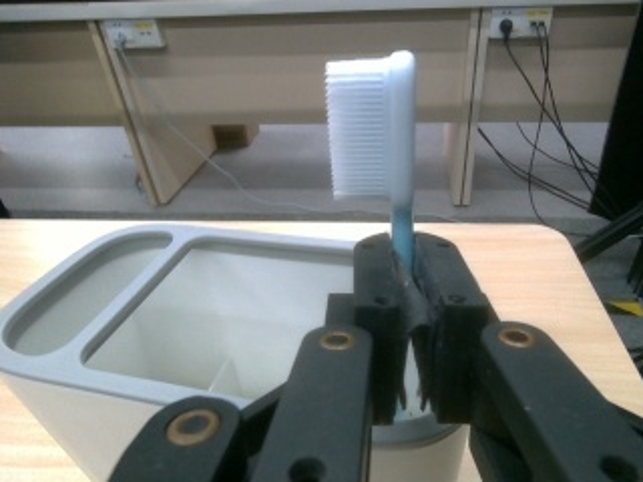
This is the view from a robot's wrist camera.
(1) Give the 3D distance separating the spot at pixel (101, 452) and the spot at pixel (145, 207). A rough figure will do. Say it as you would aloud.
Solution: one hundred seventy-six centimetres
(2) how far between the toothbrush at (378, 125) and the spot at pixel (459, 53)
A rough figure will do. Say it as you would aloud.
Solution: one hundred thirty-eight centimetres
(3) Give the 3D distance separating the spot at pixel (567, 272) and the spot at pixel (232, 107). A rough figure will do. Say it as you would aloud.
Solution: one hundred thirty-nine centimetres
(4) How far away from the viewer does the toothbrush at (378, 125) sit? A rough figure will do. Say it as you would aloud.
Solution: nine centimetres
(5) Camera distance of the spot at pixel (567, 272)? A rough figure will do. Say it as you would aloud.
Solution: thirty-one centimetres
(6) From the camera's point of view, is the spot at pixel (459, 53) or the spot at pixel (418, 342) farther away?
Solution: the spot at pixel (459, 53)
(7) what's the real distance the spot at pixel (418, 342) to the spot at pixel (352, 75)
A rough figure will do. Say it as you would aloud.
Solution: six centimetres
